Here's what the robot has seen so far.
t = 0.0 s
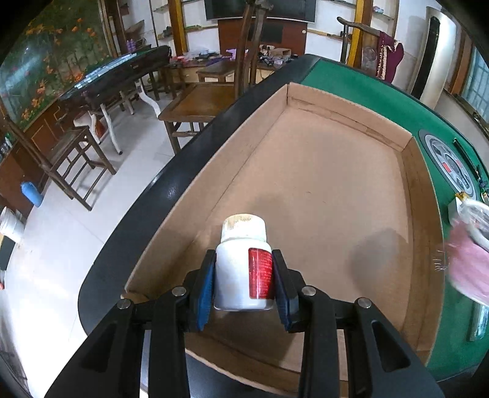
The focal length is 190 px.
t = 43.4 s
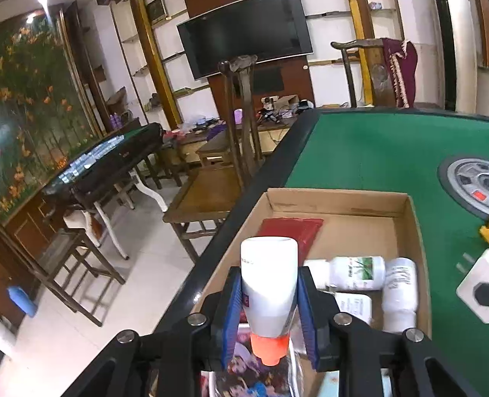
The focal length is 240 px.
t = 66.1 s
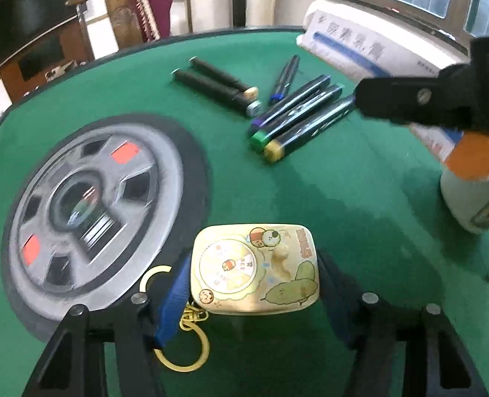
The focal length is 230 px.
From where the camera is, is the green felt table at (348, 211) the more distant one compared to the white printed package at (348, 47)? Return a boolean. true
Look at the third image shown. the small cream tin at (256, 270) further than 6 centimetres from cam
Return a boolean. true
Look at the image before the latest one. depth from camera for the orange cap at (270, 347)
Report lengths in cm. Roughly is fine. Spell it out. ten centimetres
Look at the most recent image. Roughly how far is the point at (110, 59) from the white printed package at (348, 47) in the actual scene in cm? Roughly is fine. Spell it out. fifty centimetres
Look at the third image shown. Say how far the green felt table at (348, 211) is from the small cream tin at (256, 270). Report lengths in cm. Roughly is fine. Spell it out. eight centimetres
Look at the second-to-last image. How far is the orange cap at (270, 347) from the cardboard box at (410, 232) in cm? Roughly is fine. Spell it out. twenty-one centimetres
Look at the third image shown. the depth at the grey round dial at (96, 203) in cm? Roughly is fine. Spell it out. fifteen centimetres
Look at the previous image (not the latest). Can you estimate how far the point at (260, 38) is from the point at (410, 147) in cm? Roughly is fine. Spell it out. two hundred one centimetres
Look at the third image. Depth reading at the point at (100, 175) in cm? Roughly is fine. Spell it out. seventeen centimetres
